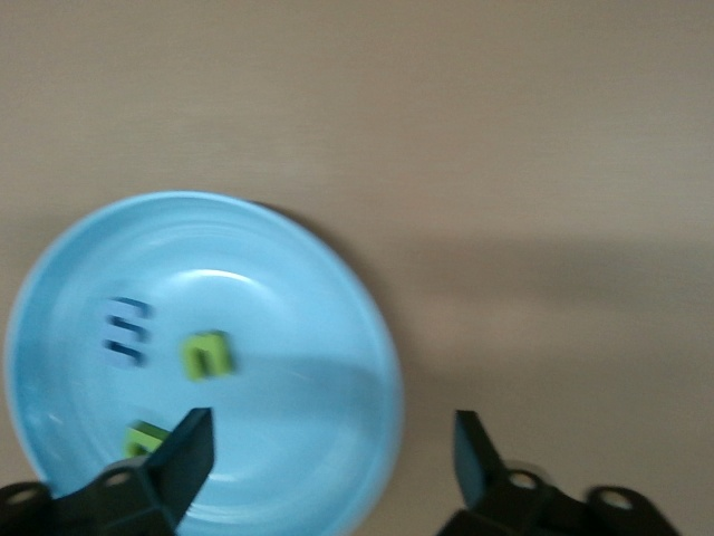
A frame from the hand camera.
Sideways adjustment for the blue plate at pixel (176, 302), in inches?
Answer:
left by 3.4 inches
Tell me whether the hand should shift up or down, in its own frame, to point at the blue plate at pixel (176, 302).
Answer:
up
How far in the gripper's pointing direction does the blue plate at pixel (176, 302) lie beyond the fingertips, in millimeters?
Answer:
68 millimeters
